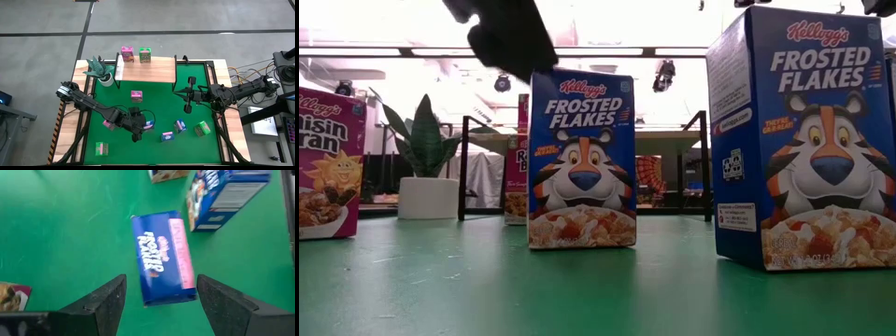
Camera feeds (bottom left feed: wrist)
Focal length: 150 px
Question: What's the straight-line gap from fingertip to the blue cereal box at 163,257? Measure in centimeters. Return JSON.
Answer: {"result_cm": 1.7}

